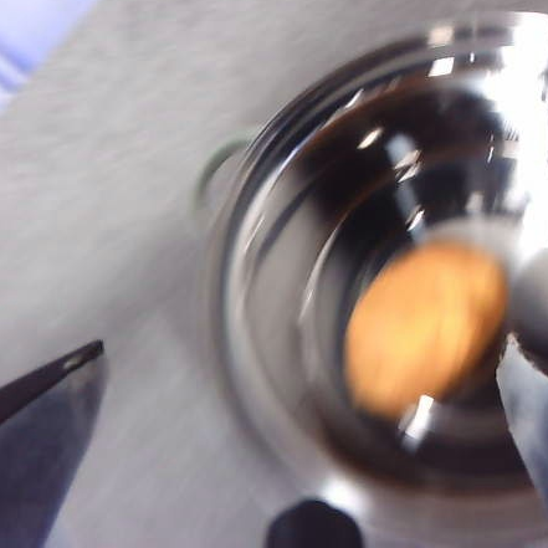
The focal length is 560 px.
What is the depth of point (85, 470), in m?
0.420
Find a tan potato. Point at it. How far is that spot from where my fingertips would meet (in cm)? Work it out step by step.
Where the fingertips would meet: pixel (305, 356), depth ≈ 13.4 cm
Tan potato: pixel (424, 323), depth ≈ 26.0 cm
Forward = object depth − fingertip depth = 26.0 − 13.4 = 12.6 cm
Right of the fingertips ≈ 5.5 cm
Down from the fingertips ≈ 0.9 cm
Straight-line distance = √(forward² + right² + down²) = √(12.6² + 5.5² + 0.9²) = 13.8 cm
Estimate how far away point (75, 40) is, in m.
0.632
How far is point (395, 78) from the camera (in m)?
0.290
